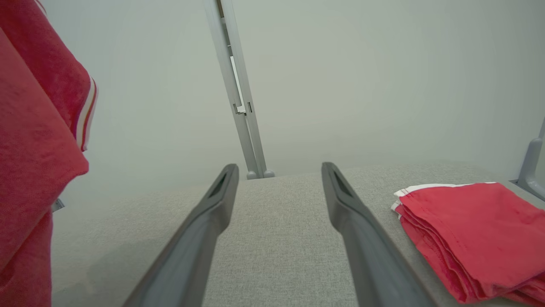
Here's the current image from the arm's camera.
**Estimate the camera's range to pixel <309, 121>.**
70.8 centimeters

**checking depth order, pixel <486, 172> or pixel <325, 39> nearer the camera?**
Pixel <486, 172>

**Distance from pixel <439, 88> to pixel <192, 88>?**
78.8 centimeters

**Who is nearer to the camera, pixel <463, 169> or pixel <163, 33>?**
Pixel <463, 169>

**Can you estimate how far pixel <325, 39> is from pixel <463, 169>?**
47.4 centimeters

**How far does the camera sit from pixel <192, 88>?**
71.1 centimeters

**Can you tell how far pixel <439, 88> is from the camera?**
63.0 centimeters

